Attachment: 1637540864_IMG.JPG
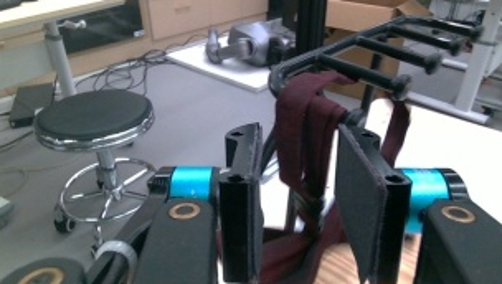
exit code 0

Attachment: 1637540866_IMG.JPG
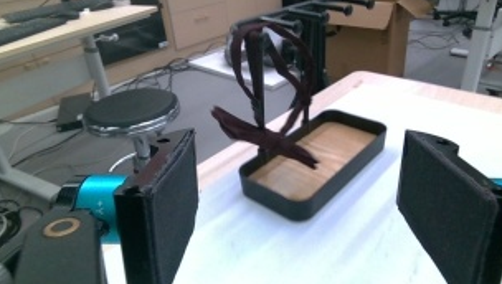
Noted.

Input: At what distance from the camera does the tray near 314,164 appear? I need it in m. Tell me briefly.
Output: 0.40 m, roughly.
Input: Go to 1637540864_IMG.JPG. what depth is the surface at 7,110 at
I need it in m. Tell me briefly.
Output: Somewhere near 1.91 m.
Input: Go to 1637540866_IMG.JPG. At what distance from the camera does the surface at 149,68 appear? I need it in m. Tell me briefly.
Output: 2.68 m or so.
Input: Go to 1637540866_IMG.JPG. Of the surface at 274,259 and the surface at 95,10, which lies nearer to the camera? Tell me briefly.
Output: It's the surface at 274,259.
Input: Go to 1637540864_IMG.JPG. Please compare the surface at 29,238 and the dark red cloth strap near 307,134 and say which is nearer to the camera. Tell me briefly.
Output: the dark red cloth strap near 307,134
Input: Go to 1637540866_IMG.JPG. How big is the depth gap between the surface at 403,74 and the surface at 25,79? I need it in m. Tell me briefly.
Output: Around 0.83 m deeper.
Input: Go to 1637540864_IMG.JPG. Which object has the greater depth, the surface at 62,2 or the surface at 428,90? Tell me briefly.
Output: The surface at 428,90 is further away.
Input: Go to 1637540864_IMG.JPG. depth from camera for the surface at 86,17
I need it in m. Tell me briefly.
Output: Somewhere near 2.17 m.
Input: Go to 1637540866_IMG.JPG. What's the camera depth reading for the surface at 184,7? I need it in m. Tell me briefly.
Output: Its depth is about 2.70 m.
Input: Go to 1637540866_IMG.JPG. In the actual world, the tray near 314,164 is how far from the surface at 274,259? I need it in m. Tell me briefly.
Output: Just about 0.12 m.
